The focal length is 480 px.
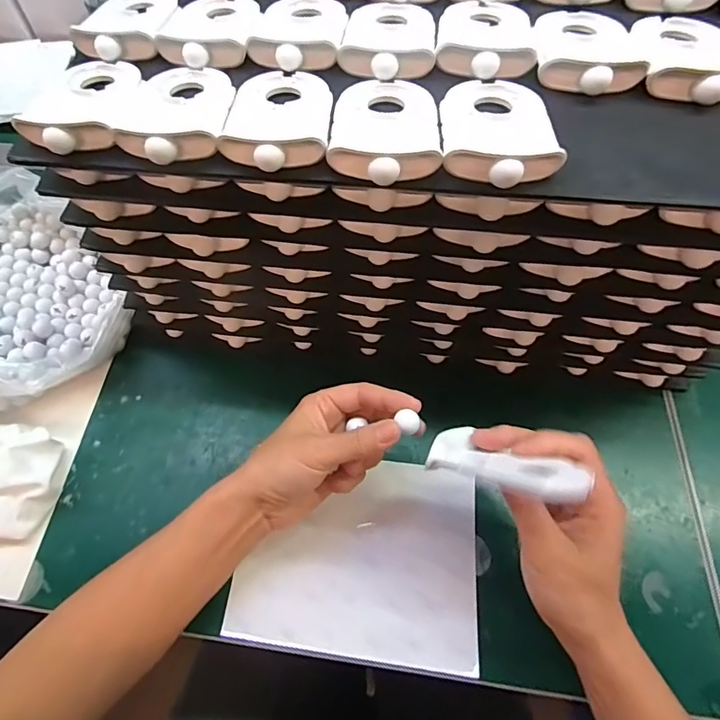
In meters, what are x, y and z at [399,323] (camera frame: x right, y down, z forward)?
(0.033, -0.033, 0.431)

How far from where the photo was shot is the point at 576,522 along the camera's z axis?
0.303 meters

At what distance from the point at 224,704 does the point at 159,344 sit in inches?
13.75

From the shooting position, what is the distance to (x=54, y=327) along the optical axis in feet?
1.358

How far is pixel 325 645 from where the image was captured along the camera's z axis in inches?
13.43

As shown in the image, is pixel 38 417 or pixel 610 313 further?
pixel 38 417

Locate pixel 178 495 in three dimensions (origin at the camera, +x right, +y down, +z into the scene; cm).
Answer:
(-14.6, 10.8, 38.4)

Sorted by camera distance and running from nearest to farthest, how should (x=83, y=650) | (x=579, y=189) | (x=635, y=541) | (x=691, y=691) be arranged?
(x=579, y=189) < (x=83, y=650) < (x=691, y=691) < (x=635, y=541)

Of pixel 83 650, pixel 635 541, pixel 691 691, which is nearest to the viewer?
pixel 83 650

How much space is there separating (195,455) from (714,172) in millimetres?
391

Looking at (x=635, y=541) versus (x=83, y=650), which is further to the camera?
(x=635, y=541)

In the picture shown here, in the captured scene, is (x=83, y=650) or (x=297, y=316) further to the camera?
(x=297, y=316)

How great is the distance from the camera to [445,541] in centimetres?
38.0

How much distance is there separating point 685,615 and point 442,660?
17.2 cm

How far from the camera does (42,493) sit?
0.354 m

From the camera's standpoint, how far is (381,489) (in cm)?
40.0

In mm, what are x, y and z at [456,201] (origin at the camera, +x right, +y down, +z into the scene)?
(53, -90, 274)

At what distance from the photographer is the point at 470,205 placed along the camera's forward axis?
0.273 m

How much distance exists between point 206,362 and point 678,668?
407 mm

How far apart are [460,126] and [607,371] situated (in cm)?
26.9

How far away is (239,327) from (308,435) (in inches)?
5.52

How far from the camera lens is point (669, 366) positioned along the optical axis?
0.412 m

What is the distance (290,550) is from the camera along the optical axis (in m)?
0.372
